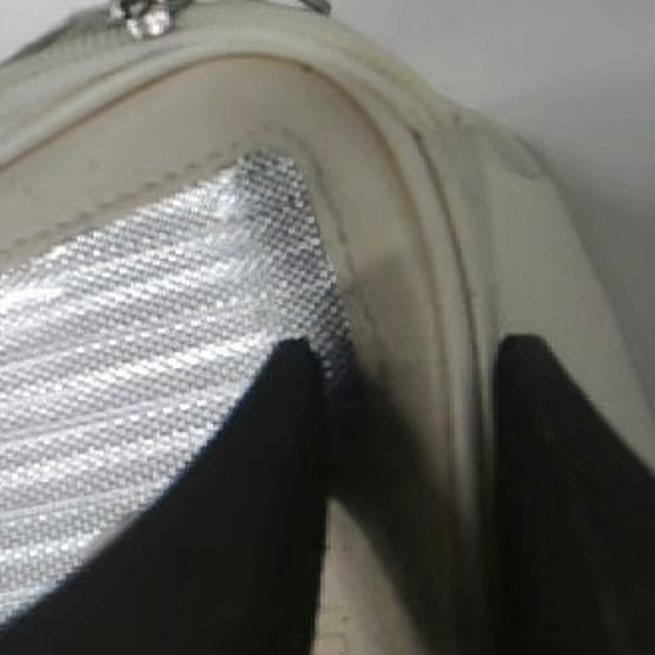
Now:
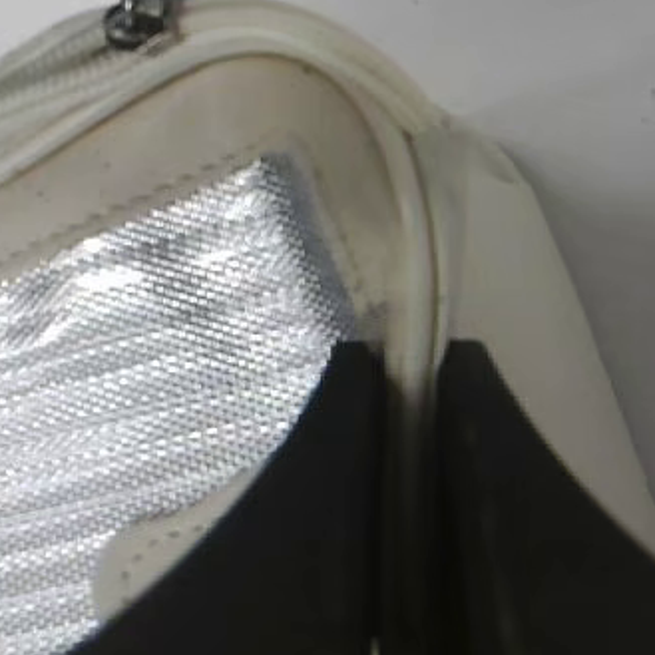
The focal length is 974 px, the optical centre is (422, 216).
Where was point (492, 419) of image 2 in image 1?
on the gripper
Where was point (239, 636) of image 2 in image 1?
on the gripper
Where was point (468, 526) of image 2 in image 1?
on the gripper
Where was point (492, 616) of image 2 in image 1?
on the gripper
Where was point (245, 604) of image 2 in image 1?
on the gripper
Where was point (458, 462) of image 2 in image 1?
on the gripper
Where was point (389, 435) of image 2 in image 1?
on the gripper
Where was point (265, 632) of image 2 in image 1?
on the gripper
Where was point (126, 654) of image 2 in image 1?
on the gripper
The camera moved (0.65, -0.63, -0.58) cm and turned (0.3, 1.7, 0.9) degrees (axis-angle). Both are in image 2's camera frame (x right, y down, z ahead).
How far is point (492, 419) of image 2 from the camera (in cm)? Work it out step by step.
Match in image 1: it moves with the camera, so can't triangulate
Depth by eye ≈ 9.6 cm
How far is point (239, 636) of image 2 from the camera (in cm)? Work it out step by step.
Match in image 1: it moves with the camera, so can't triangulate
Depth by eye ≈ 6.4 cm
